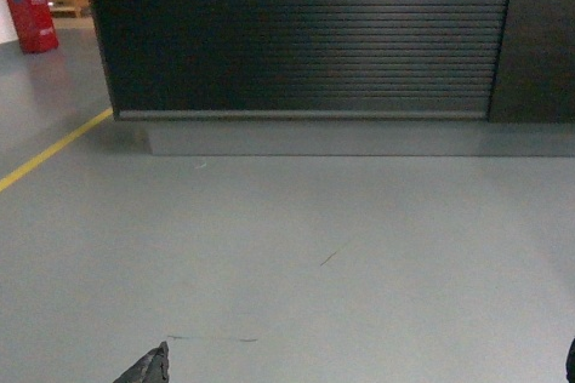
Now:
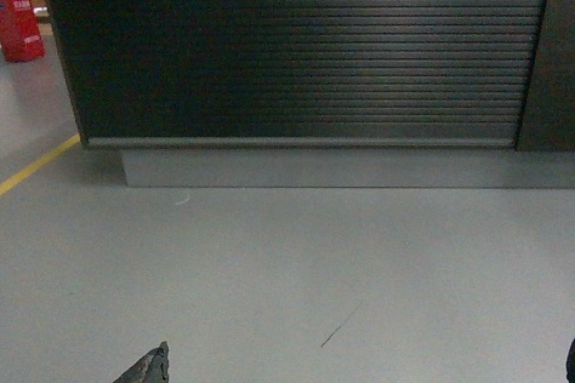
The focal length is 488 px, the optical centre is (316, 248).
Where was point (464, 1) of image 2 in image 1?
out of view
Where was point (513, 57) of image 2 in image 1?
[484, 40]
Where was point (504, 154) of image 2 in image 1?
[478, 125]
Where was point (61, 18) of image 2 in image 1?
[100, 9]
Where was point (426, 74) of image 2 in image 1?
[410, 55]
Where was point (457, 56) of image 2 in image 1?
[437, 39]
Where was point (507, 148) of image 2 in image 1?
[481, 120]
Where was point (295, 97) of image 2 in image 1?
[298, 75]
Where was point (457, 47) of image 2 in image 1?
[437, 32]
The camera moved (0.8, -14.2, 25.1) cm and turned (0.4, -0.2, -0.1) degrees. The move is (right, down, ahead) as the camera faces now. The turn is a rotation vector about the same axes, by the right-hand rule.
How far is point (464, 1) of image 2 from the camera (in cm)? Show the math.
In image 1: out of view, so can't triangulate
Estimated depth ≈ 135.6 cm
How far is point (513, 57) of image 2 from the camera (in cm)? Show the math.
In image 1: (484, 40)
Lens distortion: small
Corrected for the turn = (484, 40) rotated by (-0.4, 0.2, 0.1) degrees = (486, 44)
Parallax in x = 486 - 513 = -27 px
Pixels from centre = 486 - 316 = 170 px
Depth = (focal length * move right - pixels from centre * move ahead) / parallax = (488 * 0.8 - 170 * 25.1) / (-27) = (390.4 - 4267) / (-27) = -3876.6 / (-27) = 143.6 cm
